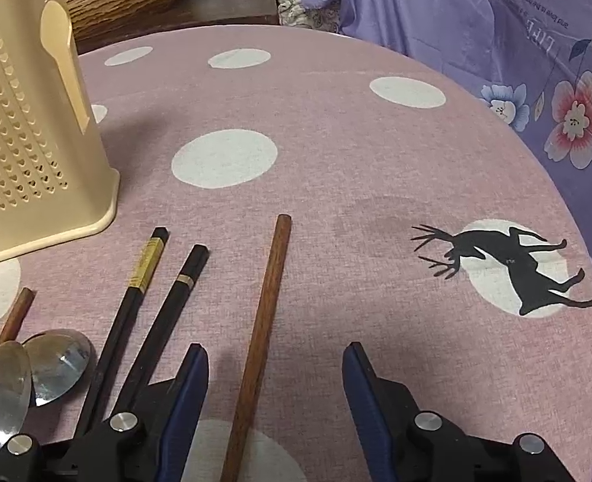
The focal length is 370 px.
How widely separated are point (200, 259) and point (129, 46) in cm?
47.6

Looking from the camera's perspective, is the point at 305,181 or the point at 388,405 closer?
the point at 388,405

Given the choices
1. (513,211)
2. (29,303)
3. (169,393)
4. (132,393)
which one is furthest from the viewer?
(513,211)

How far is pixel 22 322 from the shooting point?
0.489ft

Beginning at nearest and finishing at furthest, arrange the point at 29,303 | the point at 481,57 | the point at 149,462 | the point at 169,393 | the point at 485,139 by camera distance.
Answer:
the point at 149,462 → the point at 169,393 → the point at 29,303 → the point at 485,139 → the point at 481,57

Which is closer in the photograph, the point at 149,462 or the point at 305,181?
the point at 149,462

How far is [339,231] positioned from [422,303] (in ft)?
0.187

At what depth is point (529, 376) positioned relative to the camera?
0.128m

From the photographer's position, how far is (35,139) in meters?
0.139

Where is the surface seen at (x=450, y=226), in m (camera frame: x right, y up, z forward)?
(0.085, 0.009, 0.189)

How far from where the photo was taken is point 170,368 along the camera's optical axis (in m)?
0.137

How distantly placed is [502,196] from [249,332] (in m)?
0.176

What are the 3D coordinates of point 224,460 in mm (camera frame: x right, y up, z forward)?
(-25, -79, 112)

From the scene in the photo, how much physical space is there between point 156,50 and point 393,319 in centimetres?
46.2

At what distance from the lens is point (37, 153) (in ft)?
0.475

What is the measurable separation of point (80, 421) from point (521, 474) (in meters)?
0.148

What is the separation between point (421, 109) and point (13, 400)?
1.083 ft

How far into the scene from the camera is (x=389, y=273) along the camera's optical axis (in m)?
0.168

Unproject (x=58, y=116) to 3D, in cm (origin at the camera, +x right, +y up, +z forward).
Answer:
(-11.1, 6.1, 13.9)

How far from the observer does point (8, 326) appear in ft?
0.462

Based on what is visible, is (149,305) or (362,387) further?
(149,305)

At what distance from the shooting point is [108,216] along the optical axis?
19.4 cm

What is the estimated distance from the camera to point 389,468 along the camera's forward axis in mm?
62
